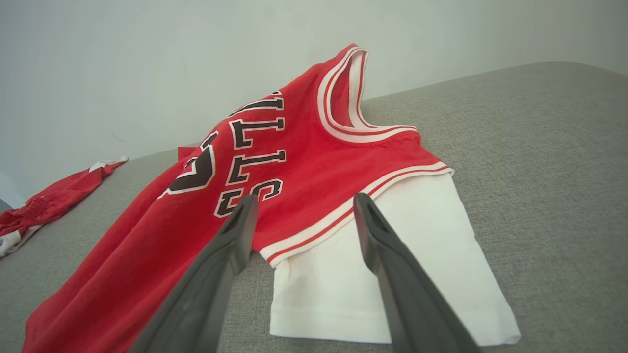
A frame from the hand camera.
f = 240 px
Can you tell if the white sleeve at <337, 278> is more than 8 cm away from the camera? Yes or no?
yes
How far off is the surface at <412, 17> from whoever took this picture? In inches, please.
17.7 in
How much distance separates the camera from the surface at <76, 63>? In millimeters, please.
543 mm
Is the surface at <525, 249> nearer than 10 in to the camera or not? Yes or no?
yes
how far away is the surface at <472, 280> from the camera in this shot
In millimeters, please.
135 mm
